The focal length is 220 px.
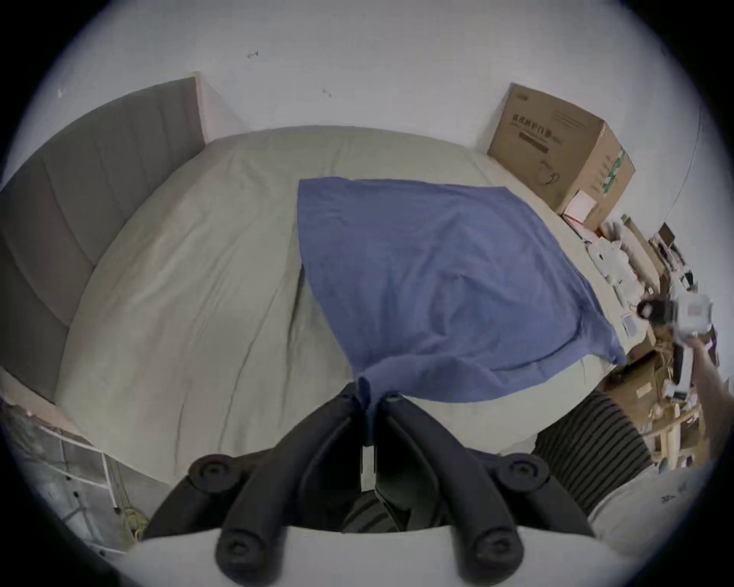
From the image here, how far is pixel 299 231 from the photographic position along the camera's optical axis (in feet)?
1.039

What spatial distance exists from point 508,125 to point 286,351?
1.399 meters

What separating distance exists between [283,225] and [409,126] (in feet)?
3.146

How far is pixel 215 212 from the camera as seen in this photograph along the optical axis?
335mm

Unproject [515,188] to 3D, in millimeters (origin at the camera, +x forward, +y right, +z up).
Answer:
(659, 581, 416)

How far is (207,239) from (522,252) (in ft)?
1.920

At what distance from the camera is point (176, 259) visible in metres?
0.261

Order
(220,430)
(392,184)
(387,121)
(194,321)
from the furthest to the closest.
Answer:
(387,121), (392,184), (194,321), (220,430)

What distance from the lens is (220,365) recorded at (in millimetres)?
189

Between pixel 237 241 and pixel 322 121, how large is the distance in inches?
34.40

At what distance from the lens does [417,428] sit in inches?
2.66

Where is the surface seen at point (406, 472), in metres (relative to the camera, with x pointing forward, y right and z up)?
(0.061, 0.014, -0.065)

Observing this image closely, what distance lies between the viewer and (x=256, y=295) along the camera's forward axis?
9.65 inches

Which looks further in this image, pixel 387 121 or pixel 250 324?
pixel 387 121

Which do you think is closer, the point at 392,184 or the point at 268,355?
the point at 268,355

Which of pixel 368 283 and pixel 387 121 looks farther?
pixel 387 121

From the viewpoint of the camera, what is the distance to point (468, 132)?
0.885m

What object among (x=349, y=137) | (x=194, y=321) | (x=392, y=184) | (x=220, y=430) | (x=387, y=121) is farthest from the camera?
(x=387, y=121)

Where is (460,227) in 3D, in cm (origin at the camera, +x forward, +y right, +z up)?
(36.5, 17.0, 12.3)

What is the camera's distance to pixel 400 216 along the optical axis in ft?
1.192

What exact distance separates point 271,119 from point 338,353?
1.082 metres

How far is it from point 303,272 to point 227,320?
114 mm

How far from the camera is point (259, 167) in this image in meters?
0.462
